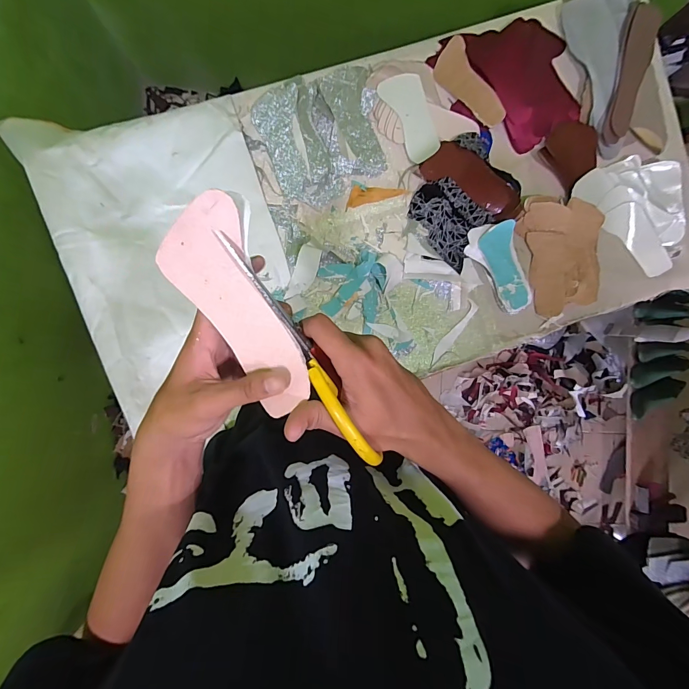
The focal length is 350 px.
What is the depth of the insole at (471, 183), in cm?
65.9
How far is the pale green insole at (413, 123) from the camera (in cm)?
63.9
